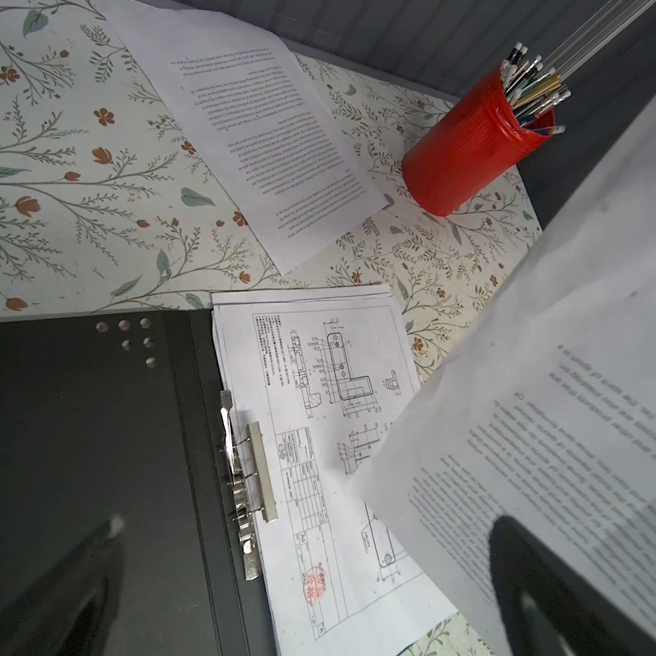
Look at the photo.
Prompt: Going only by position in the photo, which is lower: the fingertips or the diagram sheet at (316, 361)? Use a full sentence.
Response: In the photo, the fingertips appear lower than the diagram sheet at (316, 361).

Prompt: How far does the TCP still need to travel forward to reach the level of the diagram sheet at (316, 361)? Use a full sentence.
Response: Along the tool axis, the diagram sheet at (316, 361) sits beyond the tool tip by 245 mm.

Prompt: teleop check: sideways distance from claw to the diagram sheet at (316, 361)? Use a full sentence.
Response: Measured sideways from the fingers, the position of the diagram sheet at (316, 361) is 12 mm right.

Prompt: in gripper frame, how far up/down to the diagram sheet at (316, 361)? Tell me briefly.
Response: Shift 99 mm down.

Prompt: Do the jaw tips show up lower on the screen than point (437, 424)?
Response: Yes.

